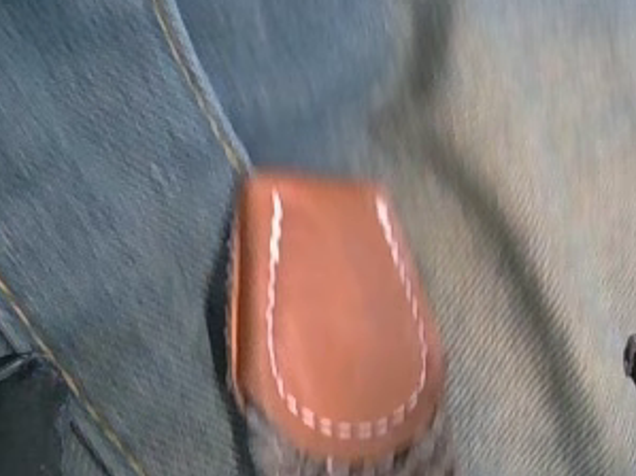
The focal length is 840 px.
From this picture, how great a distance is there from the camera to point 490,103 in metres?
0.142

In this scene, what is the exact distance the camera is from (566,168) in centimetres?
15.4

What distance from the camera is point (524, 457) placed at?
0.423 ft

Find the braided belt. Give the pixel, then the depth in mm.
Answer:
[345,440], 108 mm

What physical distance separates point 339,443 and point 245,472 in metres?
0.013

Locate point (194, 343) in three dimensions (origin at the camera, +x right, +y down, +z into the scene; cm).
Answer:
(-1.6, 1.4, 10.8)

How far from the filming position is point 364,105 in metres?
0.133

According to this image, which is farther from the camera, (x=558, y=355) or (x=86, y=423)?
(x=558, y=355)

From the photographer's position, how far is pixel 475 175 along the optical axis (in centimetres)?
13.7

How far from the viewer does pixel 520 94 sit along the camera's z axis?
0.489ft

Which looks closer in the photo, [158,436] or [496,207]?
[158,436]

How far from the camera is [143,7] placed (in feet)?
0.364

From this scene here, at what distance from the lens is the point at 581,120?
161 millimetres

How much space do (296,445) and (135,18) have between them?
5.9 cm

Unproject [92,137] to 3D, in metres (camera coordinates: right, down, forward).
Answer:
(-0.029, -0.013, 0.105)
